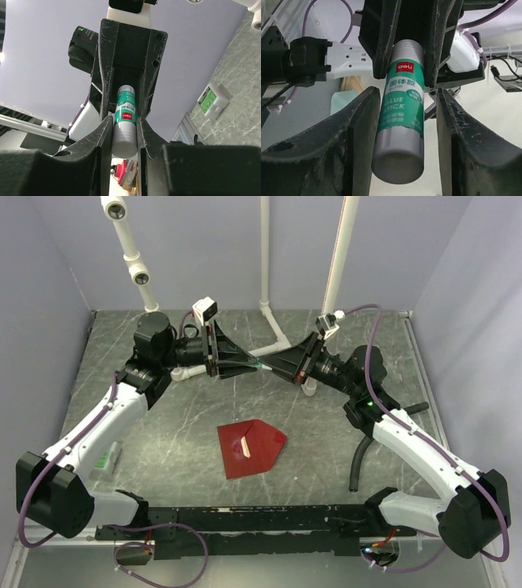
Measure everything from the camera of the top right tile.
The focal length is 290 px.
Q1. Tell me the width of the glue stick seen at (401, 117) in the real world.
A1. About 0.018m across.

